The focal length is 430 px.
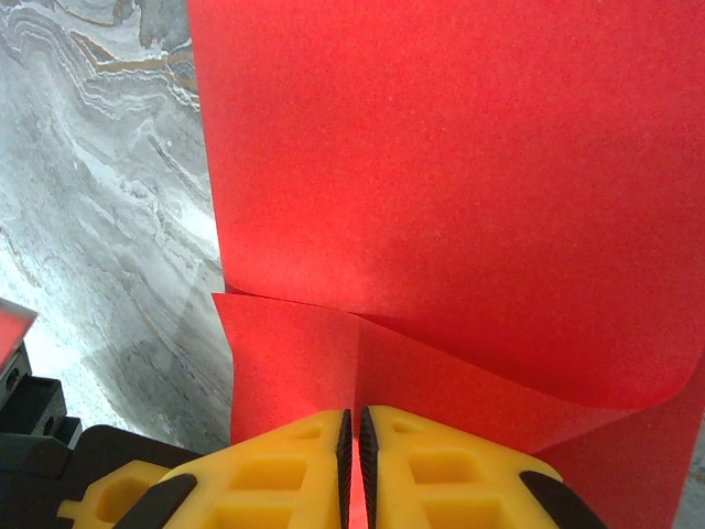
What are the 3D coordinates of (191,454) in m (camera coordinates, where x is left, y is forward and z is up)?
(0.044, 0.117, -0.052)

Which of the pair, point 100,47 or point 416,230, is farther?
point 100,47

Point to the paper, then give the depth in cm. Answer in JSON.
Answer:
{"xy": [441, 164], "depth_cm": 7.0}

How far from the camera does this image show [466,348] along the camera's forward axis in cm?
7.6

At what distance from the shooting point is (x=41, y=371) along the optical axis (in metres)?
0.210

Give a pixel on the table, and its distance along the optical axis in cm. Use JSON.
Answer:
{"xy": [98, 164], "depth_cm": 13.2}

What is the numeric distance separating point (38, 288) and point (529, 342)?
20.3 cm

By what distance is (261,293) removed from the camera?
103mm

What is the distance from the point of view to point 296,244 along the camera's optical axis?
9.3 cm

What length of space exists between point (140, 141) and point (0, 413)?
88 millimetres

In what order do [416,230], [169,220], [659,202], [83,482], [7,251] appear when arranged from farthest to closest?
[7,251] → [169,220] → [83,482] → [416,230] → [659,202]

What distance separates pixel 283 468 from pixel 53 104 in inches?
5.50

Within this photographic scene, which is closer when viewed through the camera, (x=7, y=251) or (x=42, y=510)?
(x=42, y=510)

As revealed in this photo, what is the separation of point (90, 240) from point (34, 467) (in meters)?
0.078

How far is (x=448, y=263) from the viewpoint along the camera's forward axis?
0.074 m

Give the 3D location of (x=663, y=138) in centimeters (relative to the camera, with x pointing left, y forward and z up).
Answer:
(-3.9, 5.3, 1.6)

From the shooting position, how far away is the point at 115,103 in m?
0.119

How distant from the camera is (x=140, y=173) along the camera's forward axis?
4.74 inches

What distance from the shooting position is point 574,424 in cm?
6.8
